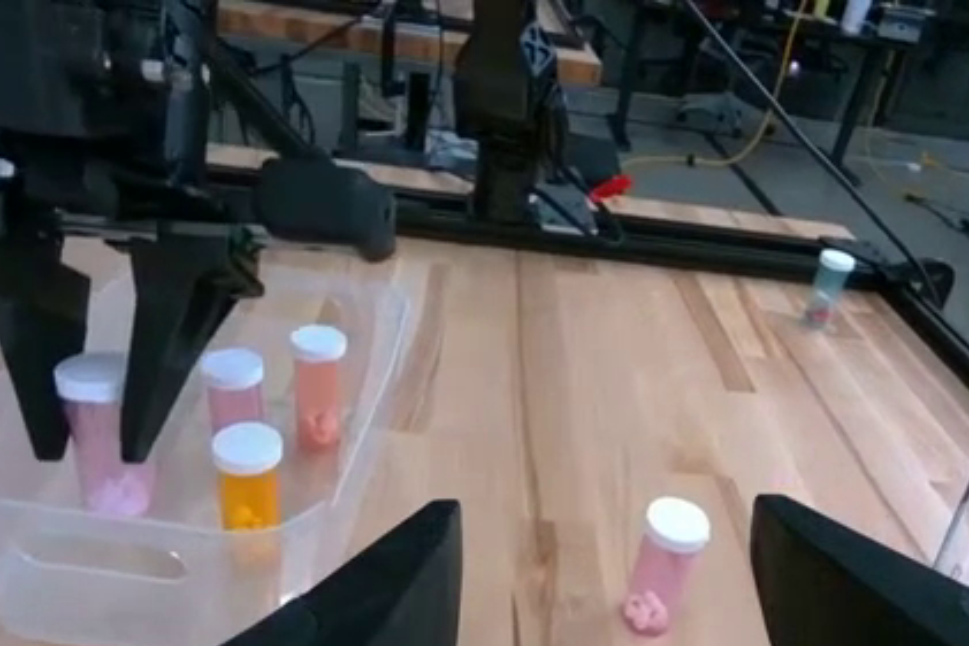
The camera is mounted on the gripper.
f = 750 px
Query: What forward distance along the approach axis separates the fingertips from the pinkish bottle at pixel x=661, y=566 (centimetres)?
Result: about 16.8 centimetres
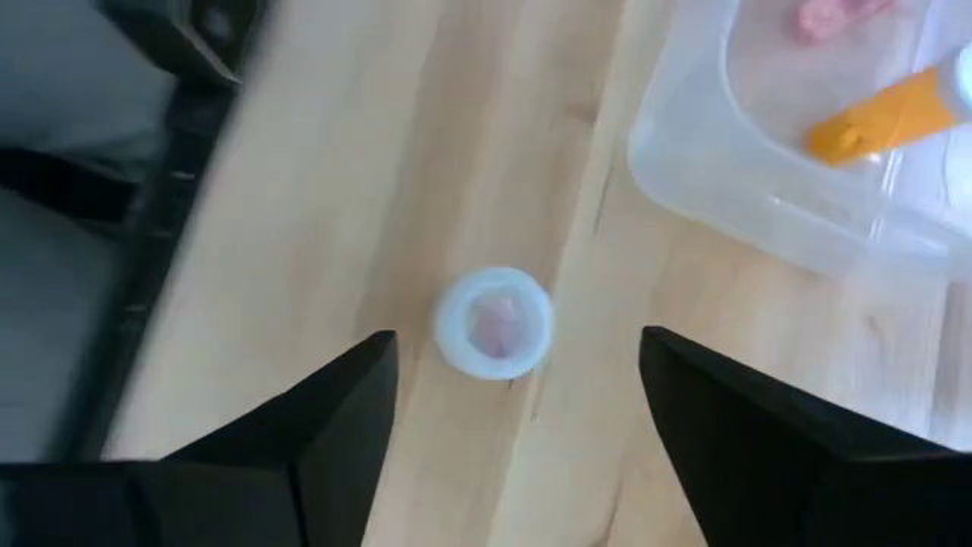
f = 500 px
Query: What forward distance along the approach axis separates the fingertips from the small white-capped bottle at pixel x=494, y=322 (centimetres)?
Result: about 6.4 centimetres
